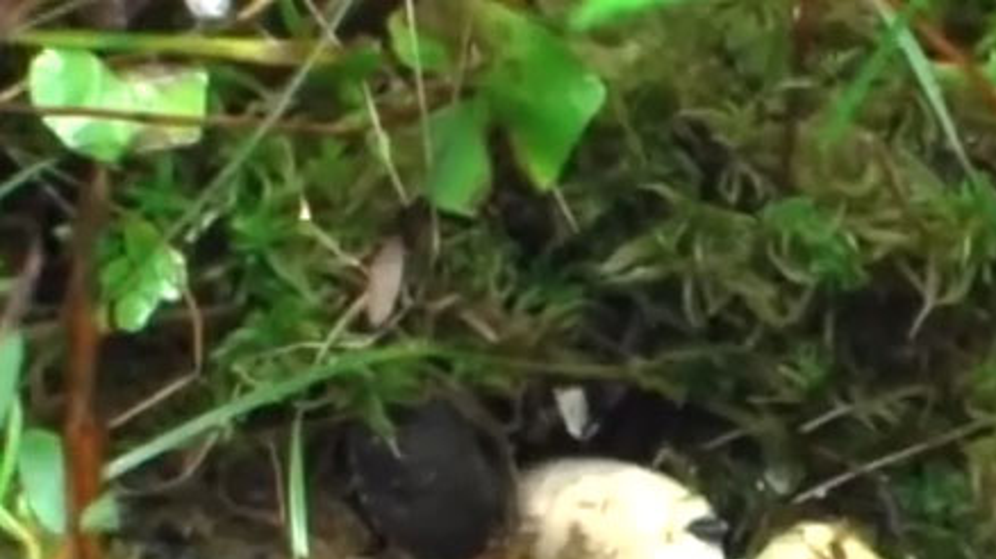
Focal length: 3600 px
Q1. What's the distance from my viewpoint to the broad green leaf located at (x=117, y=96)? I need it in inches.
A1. 14.3 inches

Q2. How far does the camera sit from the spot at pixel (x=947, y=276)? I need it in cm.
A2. 36.6 centimetres

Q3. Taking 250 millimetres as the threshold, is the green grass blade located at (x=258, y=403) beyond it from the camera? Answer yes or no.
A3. yes

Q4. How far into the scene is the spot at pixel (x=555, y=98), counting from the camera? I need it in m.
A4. 0.360 metres

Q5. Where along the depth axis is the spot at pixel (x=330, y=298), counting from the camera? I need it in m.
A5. 0.370 metres

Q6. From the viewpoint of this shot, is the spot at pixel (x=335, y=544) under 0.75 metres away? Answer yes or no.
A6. yes

